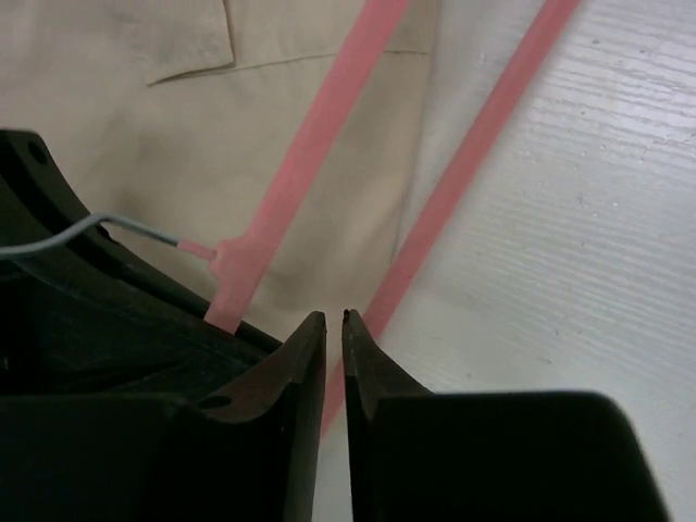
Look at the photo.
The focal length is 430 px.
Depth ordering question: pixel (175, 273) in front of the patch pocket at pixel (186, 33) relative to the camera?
No
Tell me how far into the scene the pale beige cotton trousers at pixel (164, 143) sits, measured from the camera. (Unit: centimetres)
It's 23.7 centimetres away.
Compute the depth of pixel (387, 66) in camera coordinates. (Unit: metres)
About 0.183 metres from the camera.
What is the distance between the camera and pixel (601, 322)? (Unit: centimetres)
I'd say 18.9 centimetres.
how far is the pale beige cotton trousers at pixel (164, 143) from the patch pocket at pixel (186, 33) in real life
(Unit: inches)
~2.3 inches
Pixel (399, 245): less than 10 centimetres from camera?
No
